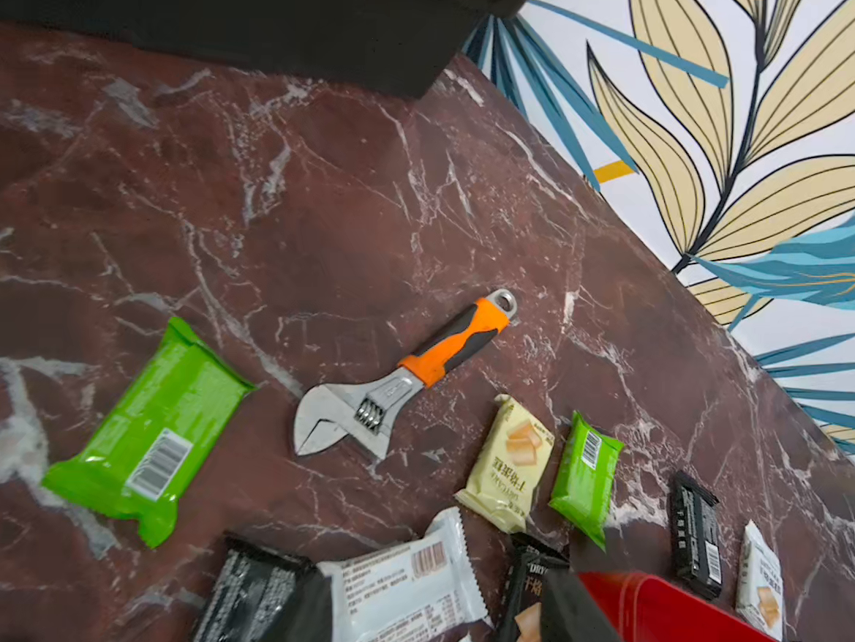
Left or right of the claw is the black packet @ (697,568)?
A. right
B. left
A.

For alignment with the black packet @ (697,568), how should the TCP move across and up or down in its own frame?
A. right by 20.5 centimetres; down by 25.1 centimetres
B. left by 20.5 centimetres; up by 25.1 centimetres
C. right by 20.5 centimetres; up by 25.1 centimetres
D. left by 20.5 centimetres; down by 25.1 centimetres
A.

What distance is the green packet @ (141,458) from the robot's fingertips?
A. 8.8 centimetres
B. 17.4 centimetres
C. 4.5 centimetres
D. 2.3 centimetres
B.

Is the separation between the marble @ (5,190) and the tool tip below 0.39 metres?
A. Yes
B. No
A.

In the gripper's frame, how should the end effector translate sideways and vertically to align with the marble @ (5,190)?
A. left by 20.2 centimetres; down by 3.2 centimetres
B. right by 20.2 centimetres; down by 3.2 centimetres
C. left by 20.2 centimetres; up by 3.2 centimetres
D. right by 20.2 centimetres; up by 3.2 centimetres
C.

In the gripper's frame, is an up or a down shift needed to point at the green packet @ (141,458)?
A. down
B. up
A.

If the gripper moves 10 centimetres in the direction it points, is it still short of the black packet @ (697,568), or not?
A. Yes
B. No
A.

